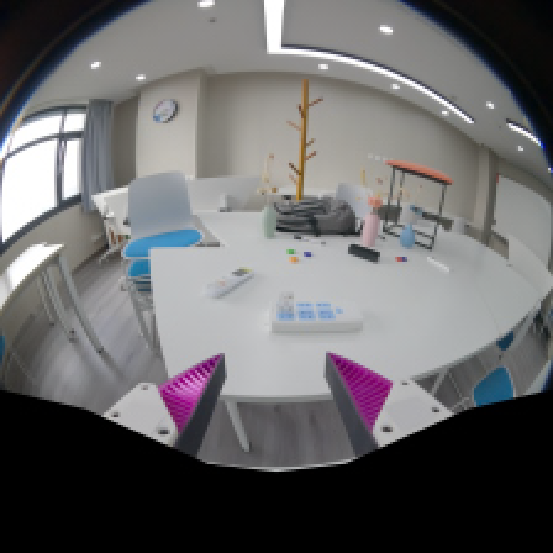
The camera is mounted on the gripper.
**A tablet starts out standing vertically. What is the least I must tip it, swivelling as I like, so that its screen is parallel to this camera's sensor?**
about 30°

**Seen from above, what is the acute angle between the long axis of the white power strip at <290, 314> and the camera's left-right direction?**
about 0°

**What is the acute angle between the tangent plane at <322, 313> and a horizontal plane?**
about 1°

